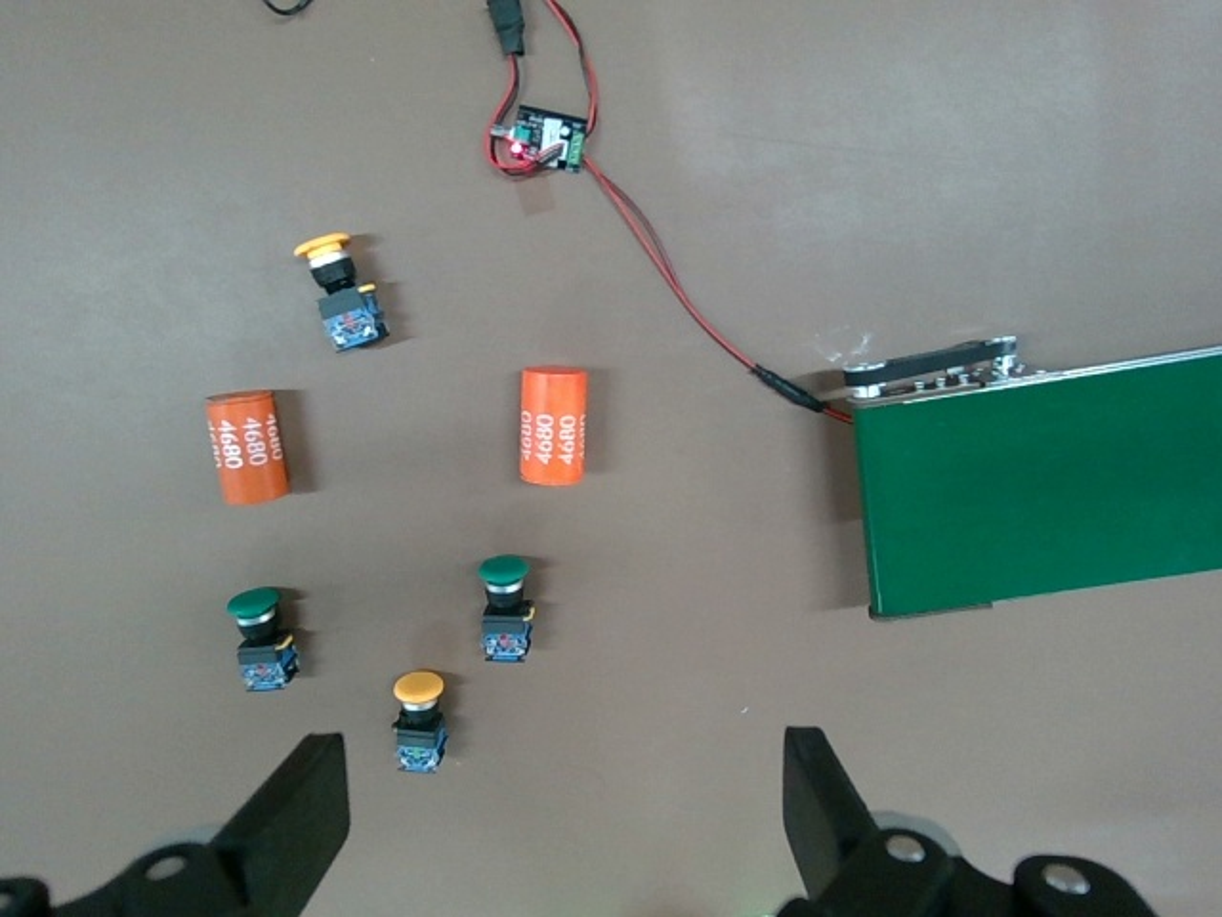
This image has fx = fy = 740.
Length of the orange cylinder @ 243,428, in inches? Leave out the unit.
3.2
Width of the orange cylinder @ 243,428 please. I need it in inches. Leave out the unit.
1.7
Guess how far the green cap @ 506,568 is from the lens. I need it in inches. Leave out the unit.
22.5
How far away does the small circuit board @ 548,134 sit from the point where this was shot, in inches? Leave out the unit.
19.8
